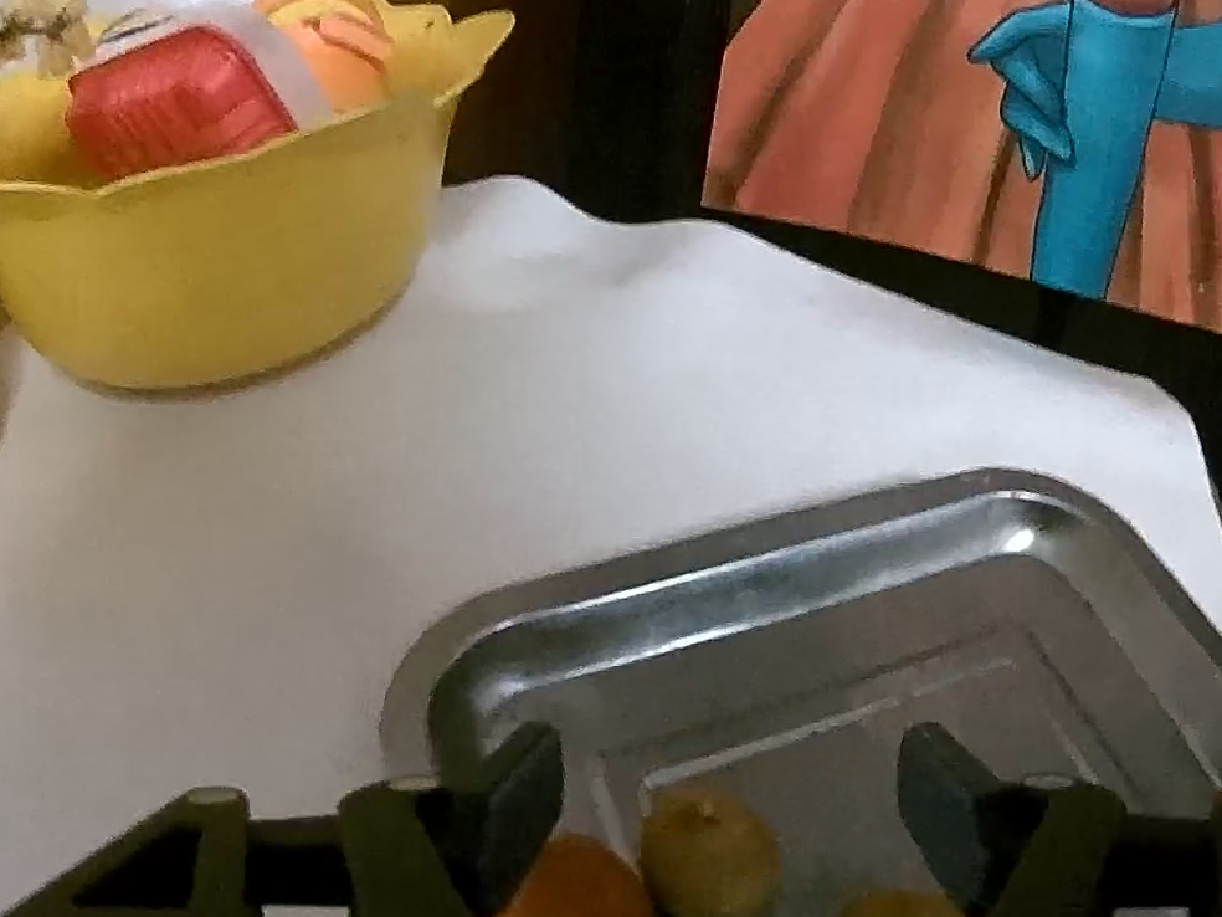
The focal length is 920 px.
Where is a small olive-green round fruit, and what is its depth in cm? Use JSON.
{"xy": [704, 849], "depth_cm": 16.5}
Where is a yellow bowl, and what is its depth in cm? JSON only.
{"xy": [235, 265], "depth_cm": 22.1}
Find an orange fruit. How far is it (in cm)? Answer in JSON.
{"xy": [580, 916], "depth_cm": 14.9}
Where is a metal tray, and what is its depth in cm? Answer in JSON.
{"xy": [766, 664], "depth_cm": 22.2}
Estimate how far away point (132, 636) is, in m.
0.20
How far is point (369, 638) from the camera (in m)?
0.21
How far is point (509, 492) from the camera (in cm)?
26.1
